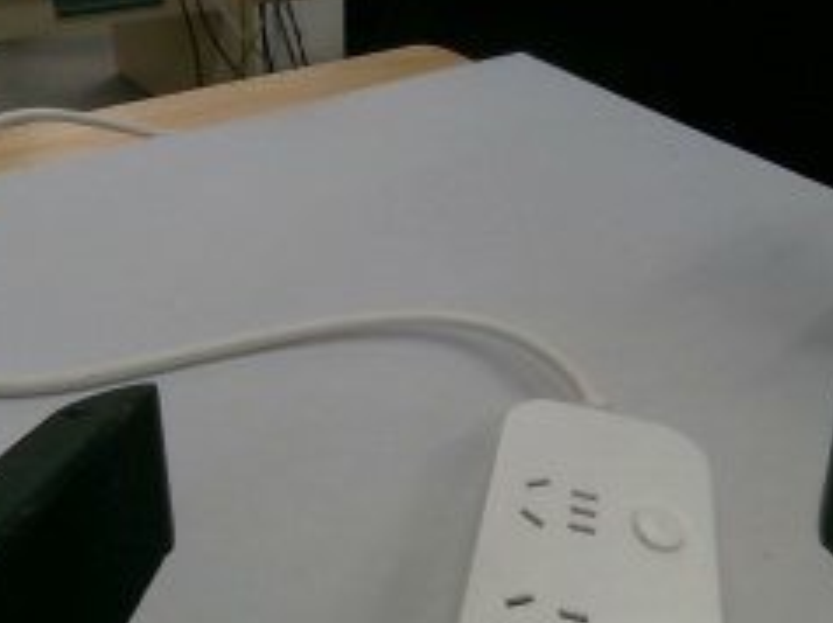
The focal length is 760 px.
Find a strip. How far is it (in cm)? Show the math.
Pixel: (589, 610)
Edge pixels: (467, 595), (719, 595)
Span in pixels = 719 - 467 = 252 px
Physical span: about 6.9 cm
Distance from the camera = focal length * physical span / span in pixels = 760 * 6.9 / 252 = 20.8 cm
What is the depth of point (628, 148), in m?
0.49
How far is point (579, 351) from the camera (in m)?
0.33
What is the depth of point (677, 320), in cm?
35.4
